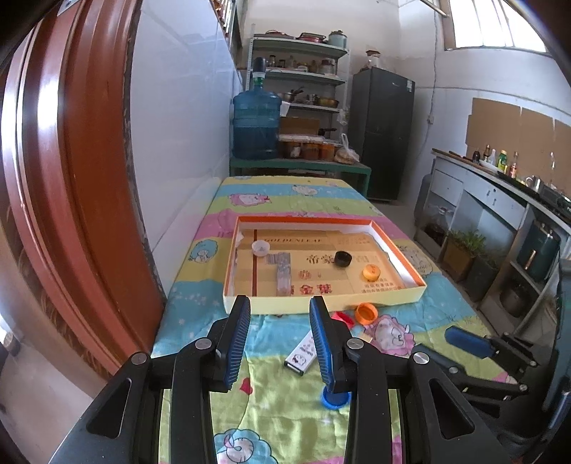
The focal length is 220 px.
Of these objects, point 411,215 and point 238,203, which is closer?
point 238,203

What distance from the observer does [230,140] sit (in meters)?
1.052

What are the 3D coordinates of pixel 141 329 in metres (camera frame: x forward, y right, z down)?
(0.204, -0.163, 0.098)

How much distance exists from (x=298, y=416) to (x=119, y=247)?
0.788 ft

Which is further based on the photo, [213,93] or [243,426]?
[213,93]

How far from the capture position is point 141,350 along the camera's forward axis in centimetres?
20.3

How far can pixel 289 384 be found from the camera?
0.195 meters

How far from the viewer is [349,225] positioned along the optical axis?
18.68 inches

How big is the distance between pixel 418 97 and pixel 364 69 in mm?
703

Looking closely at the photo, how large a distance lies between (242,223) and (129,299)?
0.960 ft

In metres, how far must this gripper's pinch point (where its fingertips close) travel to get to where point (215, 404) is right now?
0.142

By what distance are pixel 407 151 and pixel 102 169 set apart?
2.621m

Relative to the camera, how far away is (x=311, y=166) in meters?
1.147

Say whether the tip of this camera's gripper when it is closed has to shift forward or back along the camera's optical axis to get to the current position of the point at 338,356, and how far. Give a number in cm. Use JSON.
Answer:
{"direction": "back", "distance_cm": 5.8}

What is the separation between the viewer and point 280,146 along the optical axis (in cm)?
116.7

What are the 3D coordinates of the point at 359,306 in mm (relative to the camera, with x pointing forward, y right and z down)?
(278, 105, 84)

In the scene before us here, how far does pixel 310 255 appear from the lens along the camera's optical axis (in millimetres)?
384

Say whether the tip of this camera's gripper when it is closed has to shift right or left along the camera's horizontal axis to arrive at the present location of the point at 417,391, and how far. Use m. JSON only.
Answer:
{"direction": "right", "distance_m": 0.043}

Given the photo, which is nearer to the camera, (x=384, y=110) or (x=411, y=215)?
(x=384, y=110)

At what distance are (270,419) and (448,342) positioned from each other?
0.608 feet

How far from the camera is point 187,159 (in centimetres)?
37.0

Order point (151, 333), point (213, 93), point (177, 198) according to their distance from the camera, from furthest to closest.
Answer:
point (213, 93) > point (177, 198) > point (151, 333)

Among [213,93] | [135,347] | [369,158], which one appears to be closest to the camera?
[135,347]

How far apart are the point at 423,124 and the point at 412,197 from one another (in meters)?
0.873

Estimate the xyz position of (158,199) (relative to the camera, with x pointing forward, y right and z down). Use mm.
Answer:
(259, -166, -61)

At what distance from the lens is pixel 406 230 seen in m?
1.734

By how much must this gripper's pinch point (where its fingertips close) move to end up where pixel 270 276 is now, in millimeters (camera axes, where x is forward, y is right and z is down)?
(206, -17, 14)
